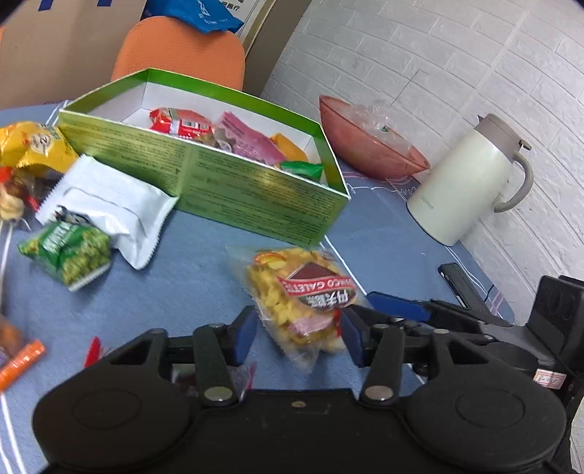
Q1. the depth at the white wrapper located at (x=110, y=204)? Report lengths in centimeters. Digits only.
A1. 14.5

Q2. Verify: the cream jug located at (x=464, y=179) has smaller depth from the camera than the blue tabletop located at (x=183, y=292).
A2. no

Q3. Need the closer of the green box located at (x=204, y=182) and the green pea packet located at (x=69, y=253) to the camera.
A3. green pea packet

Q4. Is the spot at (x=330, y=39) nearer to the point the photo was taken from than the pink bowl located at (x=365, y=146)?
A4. no

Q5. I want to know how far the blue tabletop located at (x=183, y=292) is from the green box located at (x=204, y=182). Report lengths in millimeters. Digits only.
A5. 88

